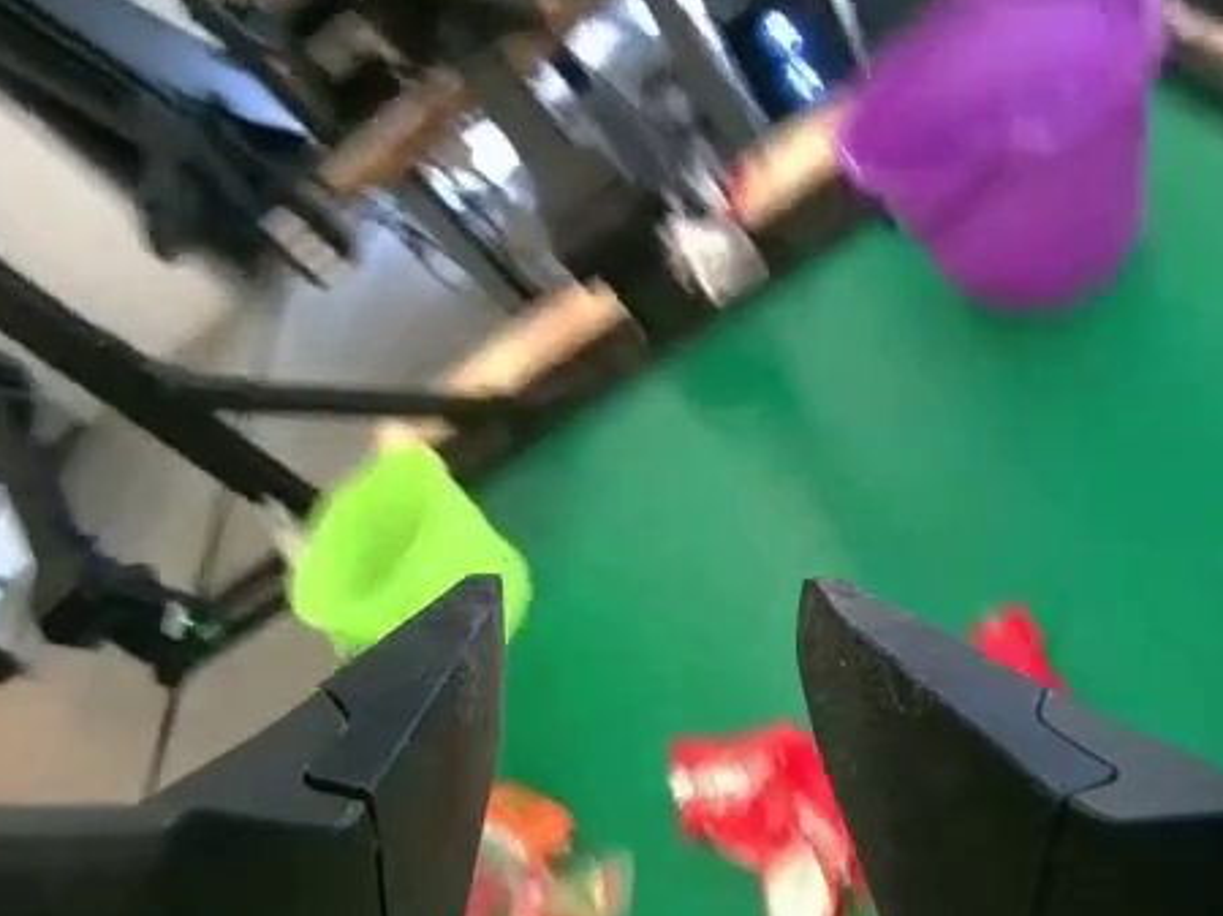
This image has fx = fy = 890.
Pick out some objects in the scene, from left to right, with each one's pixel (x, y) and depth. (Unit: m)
1. lime green cup: [400, 531]; 0.680 m
2. orange snack packet: [528, 822]; 0.515 m

